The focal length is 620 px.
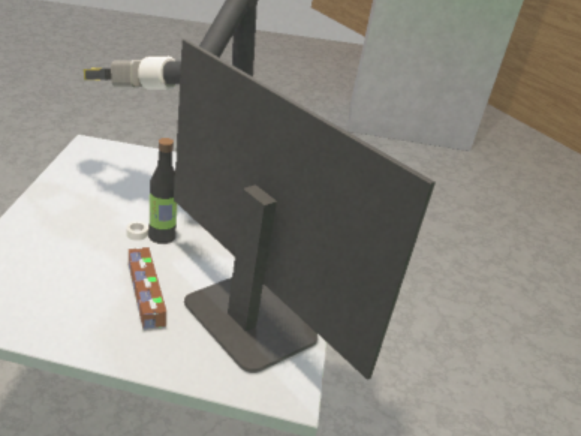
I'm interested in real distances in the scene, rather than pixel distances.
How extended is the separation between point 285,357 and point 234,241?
218 millimetres

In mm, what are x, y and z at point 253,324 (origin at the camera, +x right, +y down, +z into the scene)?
(-68, 191, 1124)

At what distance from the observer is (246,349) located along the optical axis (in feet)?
3.549

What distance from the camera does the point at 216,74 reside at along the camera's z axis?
1021 mm

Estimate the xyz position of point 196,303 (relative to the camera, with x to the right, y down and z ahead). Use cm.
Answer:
(-17.6, 16.0, 115.8)

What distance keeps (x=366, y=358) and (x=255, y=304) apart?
0.243 metres

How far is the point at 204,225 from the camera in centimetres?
118.3

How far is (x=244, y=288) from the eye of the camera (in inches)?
42.52

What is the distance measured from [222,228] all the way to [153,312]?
19.6 cm

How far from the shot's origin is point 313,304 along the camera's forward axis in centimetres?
98.8

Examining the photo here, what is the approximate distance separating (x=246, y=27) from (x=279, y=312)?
568 mm

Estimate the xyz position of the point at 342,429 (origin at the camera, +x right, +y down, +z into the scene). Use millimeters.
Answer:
(167, 713, 2162)

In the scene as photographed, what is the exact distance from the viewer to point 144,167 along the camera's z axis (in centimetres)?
156.1

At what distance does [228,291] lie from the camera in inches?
47.27

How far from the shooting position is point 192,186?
46.41 inches

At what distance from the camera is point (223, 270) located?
1267 mm
